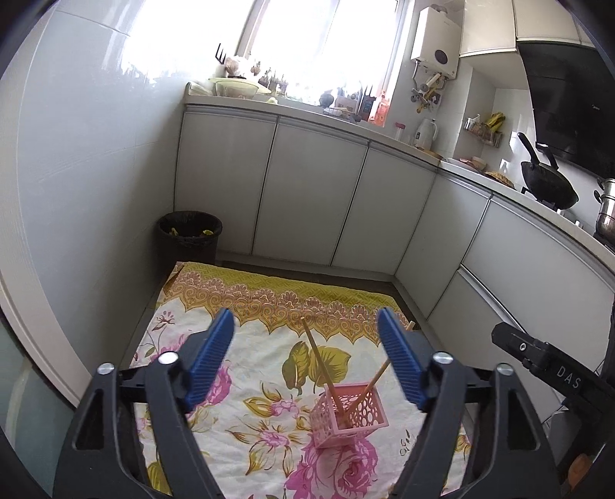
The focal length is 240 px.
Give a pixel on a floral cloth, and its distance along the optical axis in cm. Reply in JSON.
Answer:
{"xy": [246, 383], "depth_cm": 34.2}

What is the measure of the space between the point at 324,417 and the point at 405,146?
1.062 metres

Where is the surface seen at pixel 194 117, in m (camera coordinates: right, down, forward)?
(-0.458, -0.541, 0.769)

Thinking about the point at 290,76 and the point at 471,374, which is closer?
the point at 471,374

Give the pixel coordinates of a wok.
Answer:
[549, 184]

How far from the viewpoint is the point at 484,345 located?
635 millimetres

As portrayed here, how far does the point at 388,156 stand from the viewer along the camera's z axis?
3.175ft

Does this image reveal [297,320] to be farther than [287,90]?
No

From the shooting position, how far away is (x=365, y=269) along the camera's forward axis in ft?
4.164

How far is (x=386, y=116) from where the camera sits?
135.4cm

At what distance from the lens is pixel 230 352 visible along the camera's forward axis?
38.4cm

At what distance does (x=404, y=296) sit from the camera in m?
1.214

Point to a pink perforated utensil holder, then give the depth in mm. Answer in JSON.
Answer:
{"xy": [348, 412], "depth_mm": 280}

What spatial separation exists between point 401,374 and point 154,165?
877 millimetres

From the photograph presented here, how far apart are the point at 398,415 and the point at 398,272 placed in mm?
1031

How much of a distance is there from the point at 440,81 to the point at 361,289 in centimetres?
156.0

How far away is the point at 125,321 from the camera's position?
0.571 meters

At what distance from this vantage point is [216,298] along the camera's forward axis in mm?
487

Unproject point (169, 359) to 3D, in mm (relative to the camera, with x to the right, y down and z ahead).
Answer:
(-51, 40, 69)

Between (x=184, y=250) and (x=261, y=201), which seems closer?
(x=184, y=250)

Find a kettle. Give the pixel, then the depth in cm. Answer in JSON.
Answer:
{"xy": [424, 132], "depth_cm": 132.0}

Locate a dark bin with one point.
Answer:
[188, 237]
